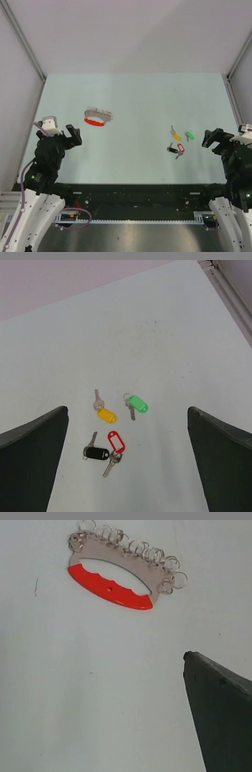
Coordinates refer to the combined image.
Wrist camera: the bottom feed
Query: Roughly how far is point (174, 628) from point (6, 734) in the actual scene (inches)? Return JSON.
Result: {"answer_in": 9.2}
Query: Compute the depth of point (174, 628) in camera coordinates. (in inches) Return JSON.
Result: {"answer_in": 16.6}
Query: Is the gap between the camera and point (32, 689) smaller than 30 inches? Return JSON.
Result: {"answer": true}
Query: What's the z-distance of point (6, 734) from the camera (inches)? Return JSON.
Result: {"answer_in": 12.6}
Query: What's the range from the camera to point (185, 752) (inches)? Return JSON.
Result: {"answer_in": 14.5}
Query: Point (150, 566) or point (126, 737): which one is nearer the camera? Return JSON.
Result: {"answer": "point (126, 737)"}
